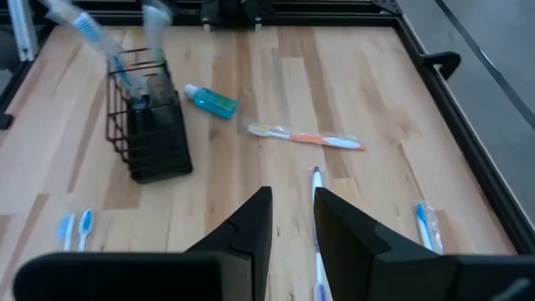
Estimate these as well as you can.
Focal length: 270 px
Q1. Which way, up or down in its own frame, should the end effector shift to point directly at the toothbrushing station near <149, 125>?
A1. Move down.

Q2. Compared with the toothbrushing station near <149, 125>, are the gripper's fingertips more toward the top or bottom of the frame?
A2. The gripper's fingertips are nearer the bottom of the frame than the toothbrushing station near <149, 125>.

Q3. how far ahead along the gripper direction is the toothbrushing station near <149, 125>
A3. Roughly 0.299 meters.

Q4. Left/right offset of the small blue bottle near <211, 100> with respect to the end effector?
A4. Should be 0.103 meters to the left.

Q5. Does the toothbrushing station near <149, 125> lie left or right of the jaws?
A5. Left for the toothbrushing station near <149, 125>.

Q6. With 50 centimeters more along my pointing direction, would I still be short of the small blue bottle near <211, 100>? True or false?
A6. false

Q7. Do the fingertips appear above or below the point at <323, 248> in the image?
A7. The fingertips appear above the point at <323, 248> in the image.

